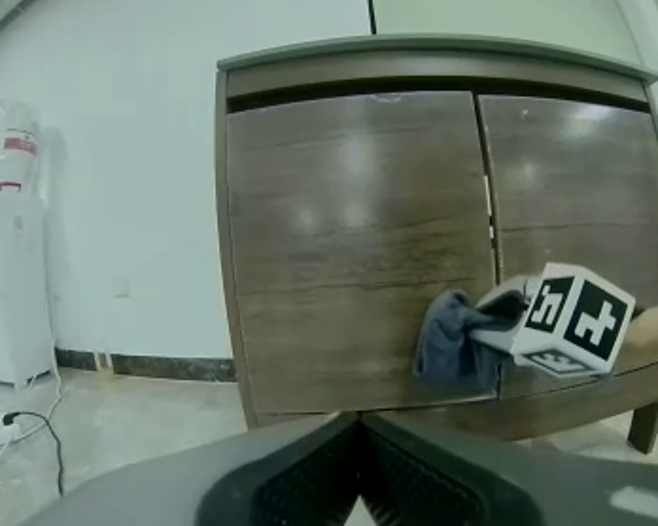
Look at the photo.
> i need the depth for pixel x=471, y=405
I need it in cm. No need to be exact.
35 centimeters
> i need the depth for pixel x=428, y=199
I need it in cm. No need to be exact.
36 centimeters
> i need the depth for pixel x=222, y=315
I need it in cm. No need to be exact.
98 centimeters
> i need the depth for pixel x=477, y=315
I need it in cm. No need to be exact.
33 centimeters
